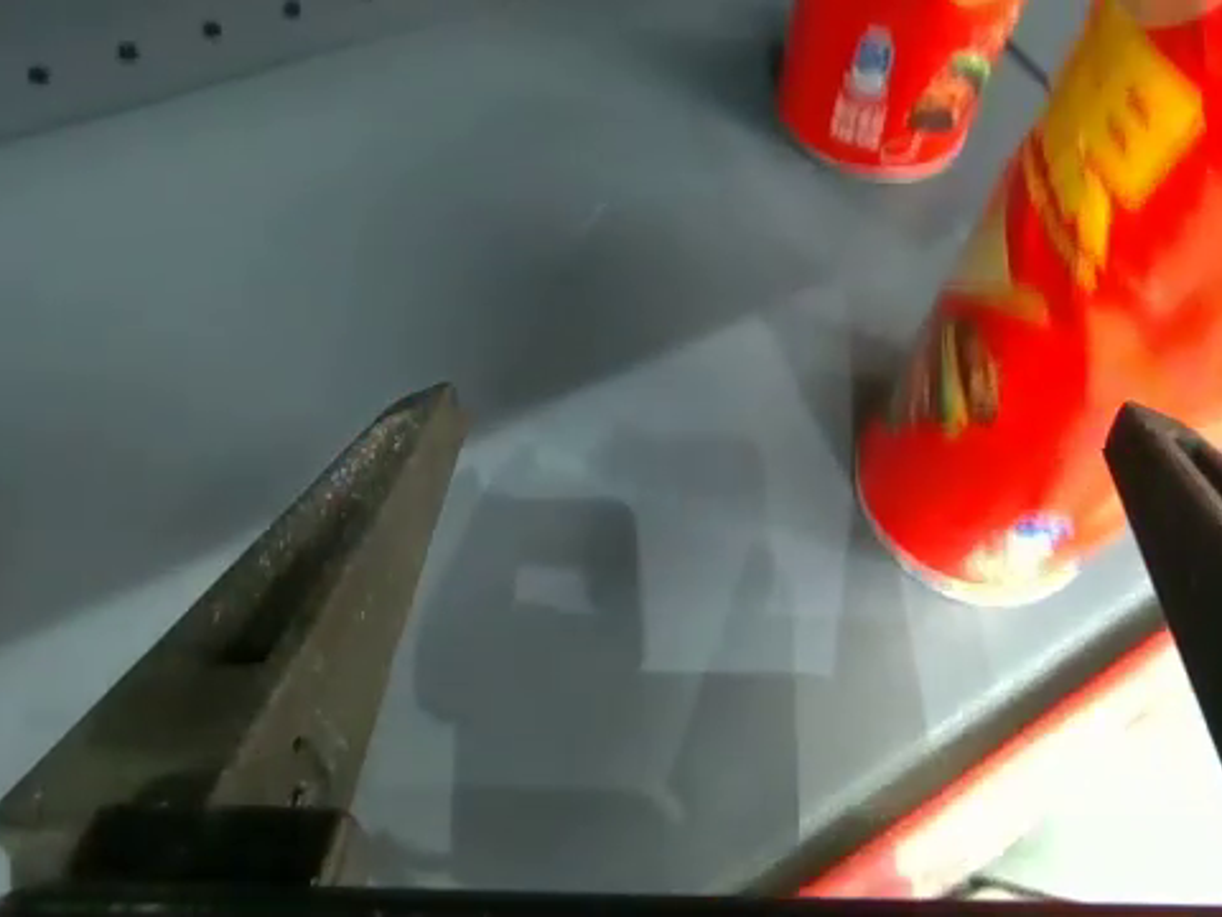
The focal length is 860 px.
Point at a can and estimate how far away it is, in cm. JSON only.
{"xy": [884, 72], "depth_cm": 25.3}
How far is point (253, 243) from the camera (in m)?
0.254
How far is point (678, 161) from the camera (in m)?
0.286
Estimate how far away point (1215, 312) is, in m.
0.125
